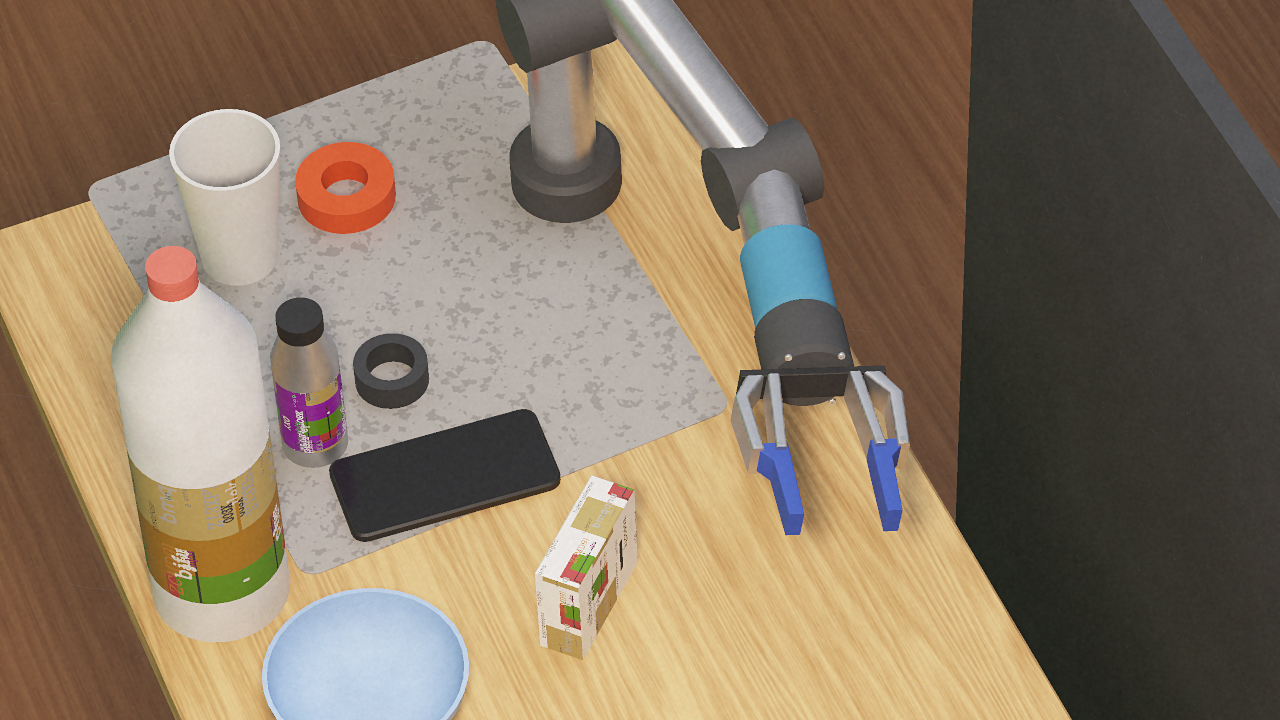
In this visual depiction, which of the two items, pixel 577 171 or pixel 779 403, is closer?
pixel 779 403

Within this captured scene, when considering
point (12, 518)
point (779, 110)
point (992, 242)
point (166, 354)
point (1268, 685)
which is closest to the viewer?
point (166, 354)

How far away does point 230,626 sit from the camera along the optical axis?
119.67 inches

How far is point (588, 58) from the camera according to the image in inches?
125.33

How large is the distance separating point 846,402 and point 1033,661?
0.20 m

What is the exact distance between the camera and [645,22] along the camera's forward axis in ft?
10.29

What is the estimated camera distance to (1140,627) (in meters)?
3.63

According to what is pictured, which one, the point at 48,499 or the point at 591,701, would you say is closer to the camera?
the point at 591,701

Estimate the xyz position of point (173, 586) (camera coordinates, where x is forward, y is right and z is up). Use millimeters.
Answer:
(3017, -291, -141)

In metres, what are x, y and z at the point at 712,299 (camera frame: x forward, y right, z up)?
(3.223, 0.048, 0.040)

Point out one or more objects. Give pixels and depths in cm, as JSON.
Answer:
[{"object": "bottle", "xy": [200, 456], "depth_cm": 290.9}, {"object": "cup", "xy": [230, 192], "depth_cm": 315.5}]

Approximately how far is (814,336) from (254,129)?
428 mm

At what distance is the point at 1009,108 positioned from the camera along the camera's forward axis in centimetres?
353.5

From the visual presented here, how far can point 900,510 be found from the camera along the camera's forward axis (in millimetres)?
2957

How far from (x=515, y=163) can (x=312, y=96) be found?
1.20 m

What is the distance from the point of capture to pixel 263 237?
3211mm

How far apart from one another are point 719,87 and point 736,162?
0.05 metres

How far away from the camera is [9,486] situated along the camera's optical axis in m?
4.15
